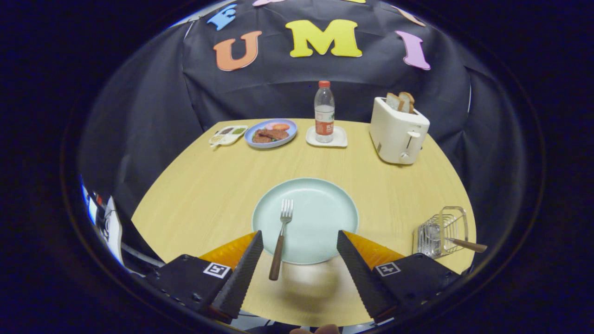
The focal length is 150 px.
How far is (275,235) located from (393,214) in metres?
0.251

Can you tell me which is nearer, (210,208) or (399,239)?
(399,239)

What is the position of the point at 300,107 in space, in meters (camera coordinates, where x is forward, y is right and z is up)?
(0.712, -0.002, 0.370)

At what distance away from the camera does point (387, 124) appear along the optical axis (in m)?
0.326

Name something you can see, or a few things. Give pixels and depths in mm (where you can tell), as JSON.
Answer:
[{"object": "plate", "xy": [325, 218], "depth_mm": 277}, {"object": "wire cutlery holder", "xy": [441, 232]}]

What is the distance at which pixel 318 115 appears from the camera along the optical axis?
0.421 meters

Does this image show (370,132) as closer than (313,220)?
No

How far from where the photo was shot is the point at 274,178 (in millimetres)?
377

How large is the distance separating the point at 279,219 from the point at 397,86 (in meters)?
0.799

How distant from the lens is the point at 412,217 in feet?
0.818

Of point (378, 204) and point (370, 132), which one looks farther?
point (370, 132)

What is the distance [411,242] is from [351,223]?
0.152 metres

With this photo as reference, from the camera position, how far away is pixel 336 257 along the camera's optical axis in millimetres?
214

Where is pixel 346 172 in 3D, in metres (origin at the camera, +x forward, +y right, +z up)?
(0.378, 0.117, -0.007)

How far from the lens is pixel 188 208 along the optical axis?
30.6 cm

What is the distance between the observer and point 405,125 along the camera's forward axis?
28.5 centimetres

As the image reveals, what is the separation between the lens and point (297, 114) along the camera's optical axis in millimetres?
747

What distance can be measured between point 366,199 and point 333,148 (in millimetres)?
224
